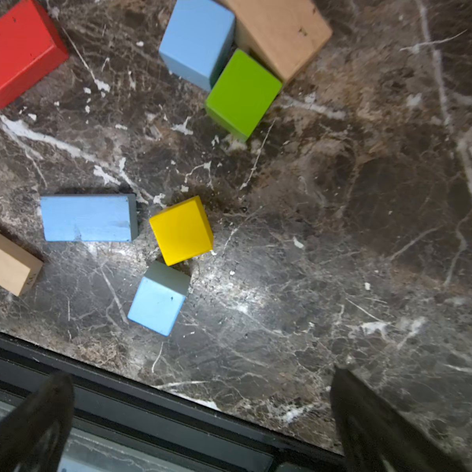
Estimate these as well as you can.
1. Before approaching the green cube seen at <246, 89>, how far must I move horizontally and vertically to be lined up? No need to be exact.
right 2cm and up 9cm
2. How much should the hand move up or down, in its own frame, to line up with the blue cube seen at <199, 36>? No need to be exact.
up 11cm
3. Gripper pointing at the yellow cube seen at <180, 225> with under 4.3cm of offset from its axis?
yes
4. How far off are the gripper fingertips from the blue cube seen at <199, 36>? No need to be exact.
15cm
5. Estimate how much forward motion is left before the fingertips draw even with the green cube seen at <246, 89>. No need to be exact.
9cm
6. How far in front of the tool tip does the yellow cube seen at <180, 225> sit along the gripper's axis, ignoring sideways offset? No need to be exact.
8cm
